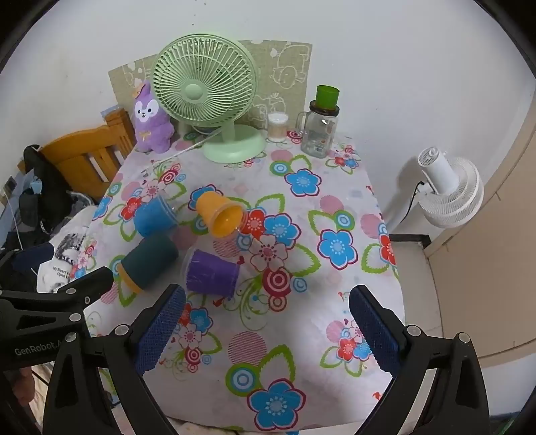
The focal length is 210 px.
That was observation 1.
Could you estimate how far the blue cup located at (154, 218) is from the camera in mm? 338
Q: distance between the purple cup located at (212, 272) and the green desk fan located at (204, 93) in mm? 306
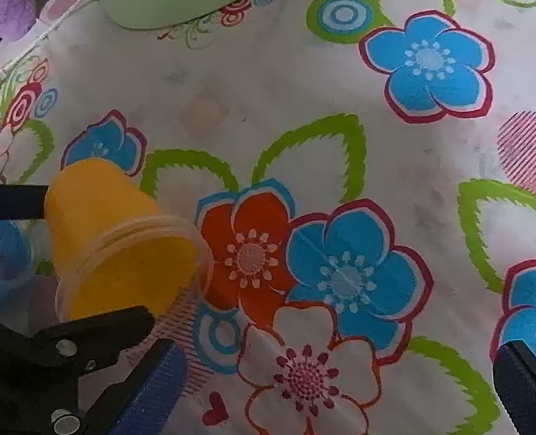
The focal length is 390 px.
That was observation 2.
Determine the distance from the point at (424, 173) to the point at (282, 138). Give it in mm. 80
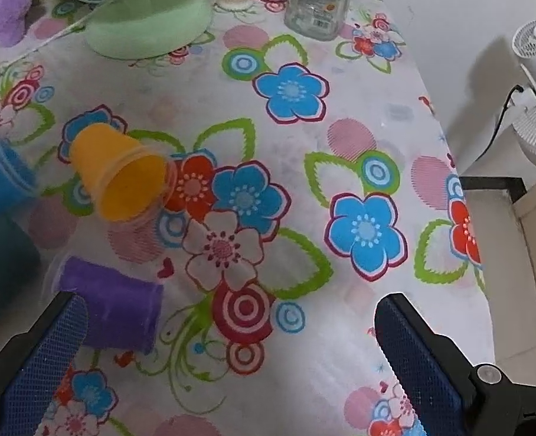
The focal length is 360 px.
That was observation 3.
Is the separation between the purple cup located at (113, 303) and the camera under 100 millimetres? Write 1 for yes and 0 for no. 0
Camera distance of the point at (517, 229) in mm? 1213
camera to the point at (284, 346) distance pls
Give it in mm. 278
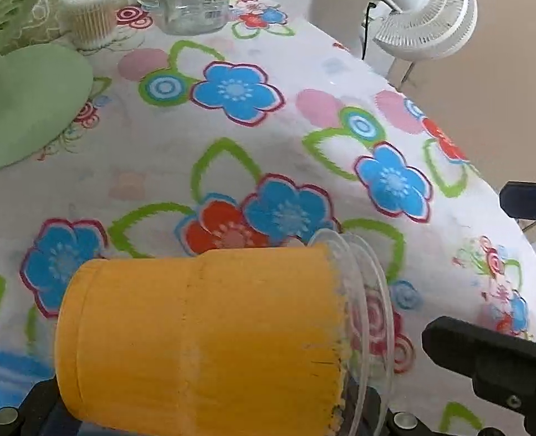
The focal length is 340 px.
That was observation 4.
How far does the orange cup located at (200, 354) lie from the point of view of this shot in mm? 68
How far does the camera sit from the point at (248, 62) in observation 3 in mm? 401
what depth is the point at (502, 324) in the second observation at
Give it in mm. 156
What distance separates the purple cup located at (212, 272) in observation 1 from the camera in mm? 279
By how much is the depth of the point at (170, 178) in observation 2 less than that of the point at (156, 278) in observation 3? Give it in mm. 68
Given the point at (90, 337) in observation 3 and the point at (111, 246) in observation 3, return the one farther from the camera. point at (111, 246) in observation 3
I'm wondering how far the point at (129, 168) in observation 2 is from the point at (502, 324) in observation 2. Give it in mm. 228
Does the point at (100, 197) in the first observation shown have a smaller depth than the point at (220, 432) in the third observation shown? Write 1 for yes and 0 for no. 0
